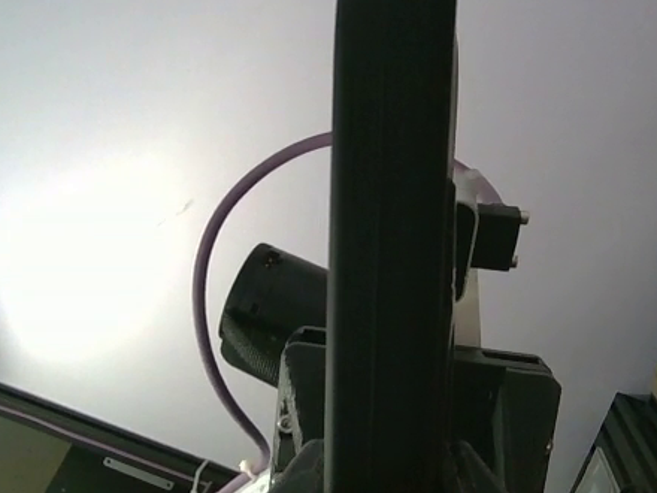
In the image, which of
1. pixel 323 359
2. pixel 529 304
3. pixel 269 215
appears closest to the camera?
pixel 323 359

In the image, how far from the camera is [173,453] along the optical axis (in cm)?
81.7

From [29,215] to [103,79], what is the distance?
0.205 m

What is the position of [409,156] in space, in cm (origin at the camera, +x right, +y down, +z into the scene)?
(0.9, -1.0, 6.2)

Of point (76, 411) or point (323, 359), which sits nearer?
point (323, 359)

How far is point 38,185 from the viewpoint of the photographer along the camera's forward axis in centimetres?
76.3

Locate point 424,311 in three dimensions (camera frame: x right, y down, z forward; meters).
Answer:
(0.011, 0.007, 0.063)

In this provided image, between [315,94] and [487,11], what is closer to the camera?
[487,11]

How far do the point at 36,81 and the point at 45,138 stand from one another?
6.7 cm

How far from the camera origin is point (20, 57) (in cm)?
73.3

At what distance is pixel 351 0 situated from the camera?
0.062 meters

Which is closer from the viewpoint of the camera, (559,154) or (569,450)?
(559,154)

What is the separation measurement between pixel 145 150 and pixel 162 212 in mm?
77

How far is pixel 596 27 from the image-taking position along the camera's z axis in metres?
0.585

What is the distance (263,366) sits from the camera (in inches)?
12.20

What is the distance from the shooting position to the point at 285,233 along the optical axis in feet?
2.286

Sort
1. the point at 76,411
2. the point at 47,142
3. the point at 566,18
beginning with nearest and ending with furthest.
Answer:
1. the point at 566,18
2. the point at 47,142
3. the point at 76,411

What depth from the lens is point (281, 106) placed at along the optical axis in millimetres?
671

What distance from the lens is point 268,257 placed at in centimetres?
29.6

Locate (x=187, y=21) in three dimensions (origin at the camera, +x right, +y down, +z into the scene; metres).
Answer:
(-0.158, -0.253, 0.677)

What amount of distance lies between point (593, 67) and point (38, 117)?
0.649 m

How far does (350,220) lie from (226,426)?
0.772m
